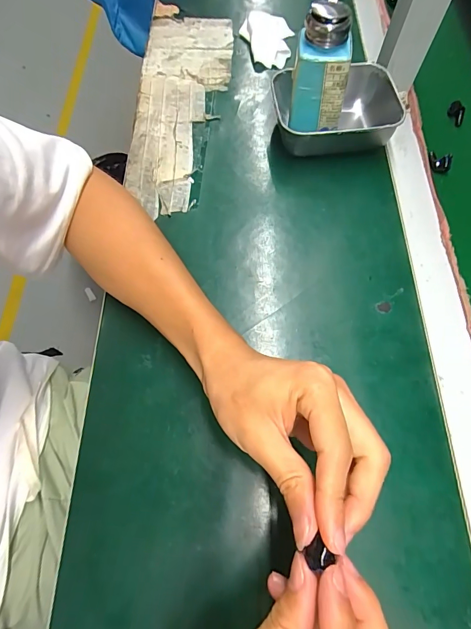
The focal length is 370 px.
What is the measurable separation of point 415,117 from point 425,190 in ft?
0.404

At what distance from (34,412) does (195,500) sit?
248 millimetres

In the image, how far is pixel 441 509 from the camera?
0.281m

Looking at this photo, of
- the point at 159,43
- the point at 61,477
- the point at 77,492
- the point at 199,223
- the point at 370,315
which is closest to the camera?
the point at 77,492

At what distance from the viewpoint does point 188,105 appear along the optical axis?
0.458 m

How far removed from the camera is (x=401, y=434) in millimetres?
302

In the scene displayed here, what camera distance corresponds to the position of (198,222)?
39.0cm

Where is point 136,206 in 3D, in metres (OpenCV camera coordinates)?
(-0.086, -0.096, 0.326)

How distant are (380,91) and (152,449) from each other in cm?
45.7

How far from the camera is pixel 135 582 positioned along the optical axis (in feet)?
0.880

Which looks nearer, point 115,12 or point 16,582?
point 16,582

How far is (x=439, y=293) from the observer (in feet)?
1.160

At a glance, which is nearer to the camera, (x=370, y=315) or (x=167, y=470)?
(x=167, y=470)

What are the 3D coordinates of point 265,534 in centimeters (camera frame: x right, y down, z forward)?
(2.2, 16.3, 27.8)

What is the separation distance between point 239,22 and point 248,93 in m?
0.149

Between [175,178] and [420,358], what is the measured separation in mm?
308

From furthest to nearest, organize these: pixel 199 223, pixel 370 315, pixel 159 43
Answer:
1. pixel 159 43
2. pixel 199 223
3. pixel 370 315

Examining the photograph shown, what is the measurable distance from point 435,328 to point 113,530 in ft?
1.047

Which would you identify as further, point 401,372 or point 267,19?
point 267,19

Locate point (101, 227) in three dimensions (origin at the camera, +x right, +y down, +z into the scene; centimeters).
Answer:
(-10.8, -7.1, 30.2)

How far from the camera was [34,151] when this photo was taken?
27.4cm

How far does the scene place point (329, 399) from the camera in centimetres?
20.2

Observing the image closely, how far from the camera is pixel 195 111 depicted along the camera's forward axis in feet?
1.463
